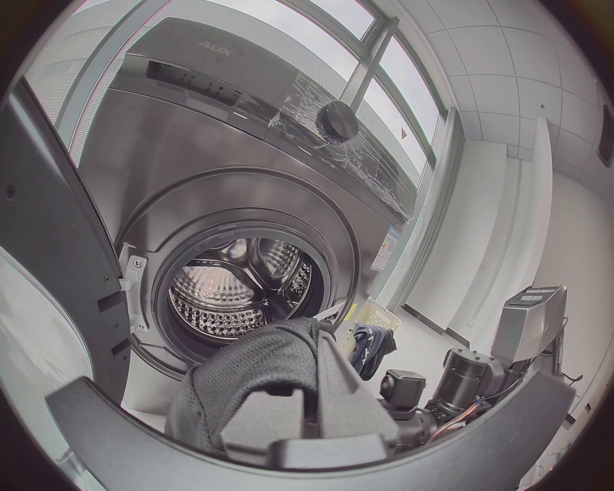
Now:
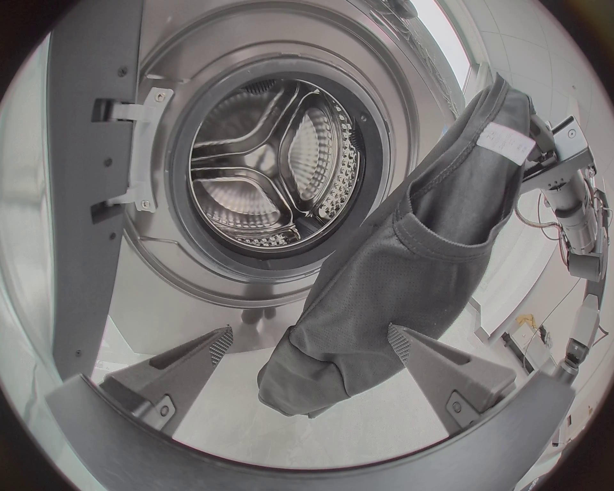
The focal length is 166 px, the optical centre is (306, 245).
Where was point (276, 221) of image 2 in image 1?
[250, 298]
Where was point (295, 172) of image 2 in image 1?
[265, 257]
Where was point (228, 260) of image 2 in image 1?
[203, 357]
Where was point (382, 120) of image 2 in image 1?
[318, 251]
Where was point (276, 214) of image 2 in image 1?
[249, 293]
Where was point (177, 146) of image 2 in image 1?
[157, 296]
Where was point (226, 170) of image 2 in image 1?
[204, 259]
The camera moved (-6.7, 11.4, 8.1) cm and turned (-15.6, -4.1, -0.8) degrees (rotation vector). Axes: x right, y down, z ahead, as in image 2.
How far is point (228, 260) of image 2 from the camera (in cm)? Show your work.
Same point in image 1: (203, 357)
Lens distortion: too large to triangulate
Depth ≈ 23.0 cm
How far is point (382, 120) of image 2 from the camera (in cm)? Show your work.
Same point in image 1: (318, 251)
Lens distortion: too large to triangulate
Depth ≈ 19.0 cm
